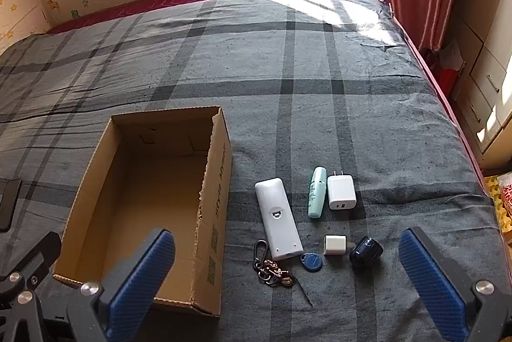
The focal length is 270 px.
Measured across, the white remote located at (280, 228) comes to 4.6 centimeters.
In this image, the depth of the white remote located at (280, 228) is roughly 39.5 centimeters.
